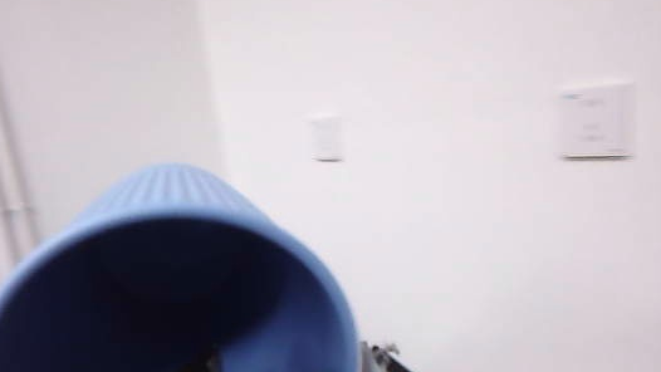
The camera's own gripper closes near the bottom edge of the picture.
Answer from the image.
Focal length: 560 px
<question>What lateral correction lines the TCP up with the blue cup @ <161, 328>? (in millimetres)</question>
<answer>Left: 46 mm.</answer>
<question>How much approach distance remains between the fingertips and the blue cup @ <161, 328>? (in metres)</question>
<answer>Around 0.049 m.</answer>
